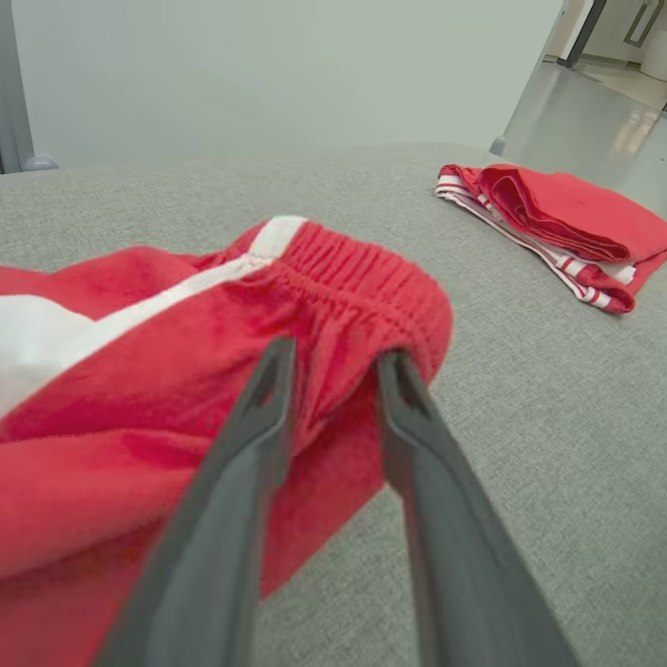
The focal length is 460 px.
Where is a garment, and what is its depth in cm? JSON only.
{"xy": [597, 236], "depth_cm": 33.1}
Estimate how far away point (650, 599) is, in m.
0.185
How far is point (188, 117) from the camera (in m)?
0.641
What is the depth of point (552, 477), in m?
0.210
